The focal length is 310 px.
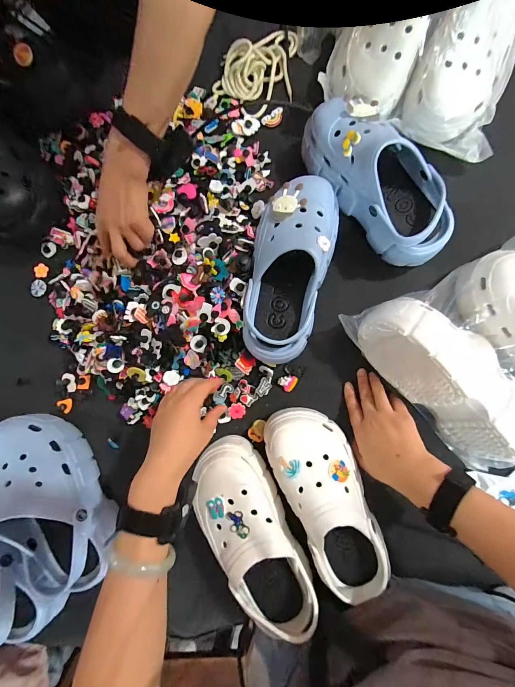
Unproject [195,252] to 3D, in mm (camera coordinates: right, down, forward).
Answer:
(-90, -134, 447)

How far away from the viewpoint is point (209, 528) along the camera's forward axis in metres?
0.40

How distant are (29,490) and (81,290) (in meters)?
0.28

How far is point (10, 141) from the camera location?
1.413 ft

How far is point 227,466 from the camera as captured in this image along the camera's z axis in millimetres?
401

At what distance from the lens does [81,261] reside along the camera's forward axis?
1.587ft

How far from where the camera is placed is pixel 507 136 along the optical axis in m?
0.50

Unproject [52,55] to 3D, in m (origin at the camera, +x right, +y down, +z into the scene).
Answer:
(-0.319, -0.448, 0.474)

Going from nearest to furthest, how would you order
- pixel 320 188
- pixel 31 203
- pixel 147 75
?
1. pixel 147 75
2. pixel 320 188
3. pixel 31 203

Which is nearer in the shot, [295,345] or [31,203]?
[295,345]

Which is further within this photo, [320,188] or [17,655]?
[17,655]

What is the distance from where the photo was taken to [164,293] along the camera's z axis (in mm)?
425

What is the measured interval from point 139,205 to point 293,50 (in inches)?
15.24

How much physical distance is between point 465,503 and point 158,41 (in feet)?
1.82

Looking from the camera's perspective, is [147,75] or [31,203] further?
[31,203]

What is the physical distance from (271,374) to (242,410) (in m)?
0.07

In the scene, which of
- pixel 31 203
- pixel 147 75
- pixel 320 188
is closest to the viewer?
pixel 147 75

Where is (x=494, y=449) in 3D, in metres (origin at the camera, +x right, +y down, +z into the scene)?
(0.298, 0.134, 0.384)

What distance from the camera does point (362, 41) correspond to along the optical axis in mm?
424

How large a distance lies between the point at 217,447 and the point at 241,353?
13.6cm

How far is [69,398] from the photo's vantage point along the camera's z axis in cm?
49.3

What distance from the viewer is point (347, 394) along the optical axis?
46.3 cm

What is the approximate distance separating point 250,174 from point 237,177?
25 millimetres
